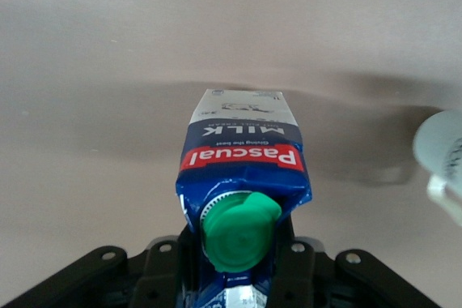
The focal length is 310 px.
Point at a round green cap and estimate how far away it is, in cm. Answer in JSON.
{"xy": [238, 226], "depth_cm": 12.9}
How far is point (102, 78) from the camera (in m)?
0.347
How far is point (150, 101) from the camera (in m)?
0.358
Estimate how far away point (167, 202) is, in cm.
39.7
